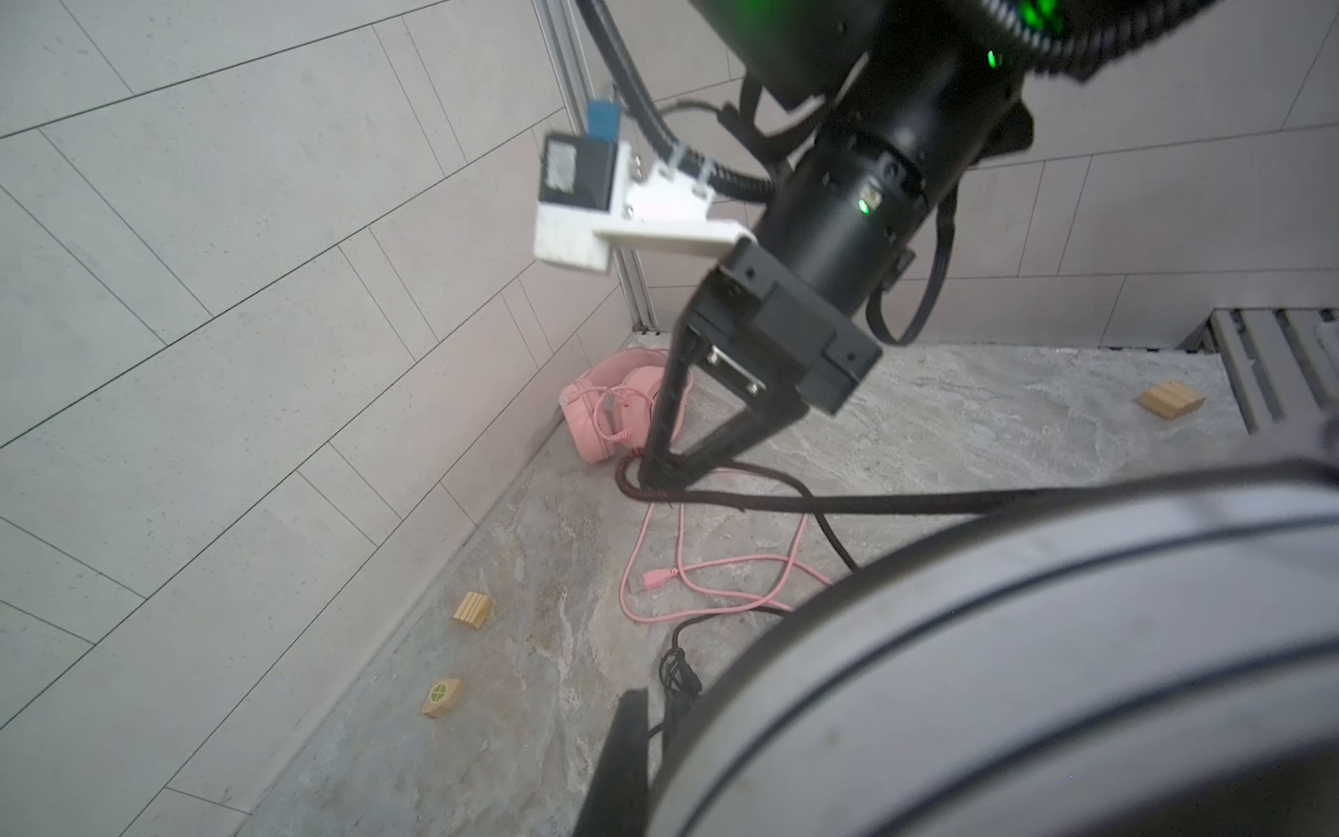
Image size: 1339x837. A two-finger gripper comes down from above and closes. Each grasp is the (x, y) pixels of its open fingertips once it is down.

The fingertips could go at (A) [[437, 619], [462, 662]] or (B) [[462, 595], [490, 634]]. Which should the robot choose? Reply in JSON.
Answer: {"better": "B", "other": "misses"}

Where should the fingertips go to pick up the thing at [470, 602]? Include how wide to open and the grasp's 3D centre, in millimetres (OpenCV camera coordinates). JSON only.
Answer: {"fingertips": [[441, 631], [512, 596]], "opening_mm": 83, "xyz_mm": [-185, 172, 512]}

